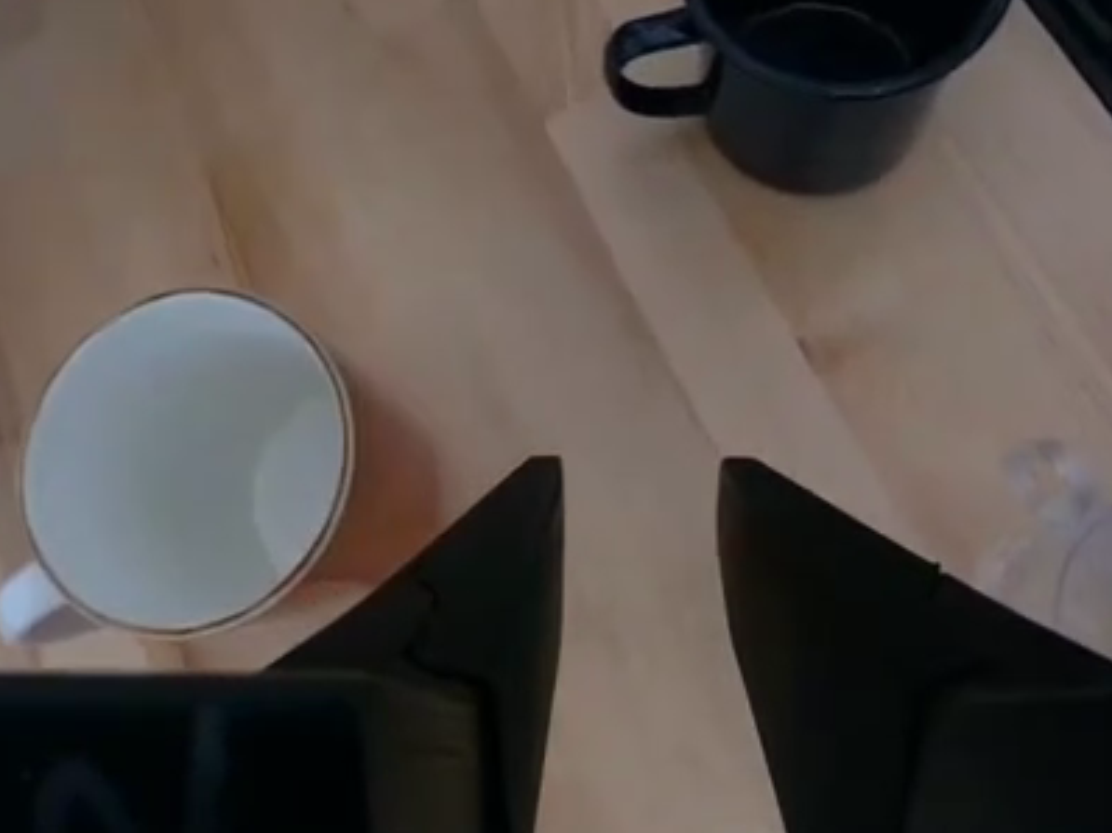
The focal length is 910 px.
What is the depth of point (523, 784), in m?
0.08
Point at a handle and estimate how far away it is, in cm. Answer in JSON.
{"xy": [37, 619], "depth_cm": 24.9}
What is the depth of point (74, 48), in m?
0.42
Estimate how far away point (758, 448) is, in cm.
33.3
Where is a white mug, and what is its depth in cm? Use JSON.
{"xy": [191, 437], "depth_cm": 24.5}
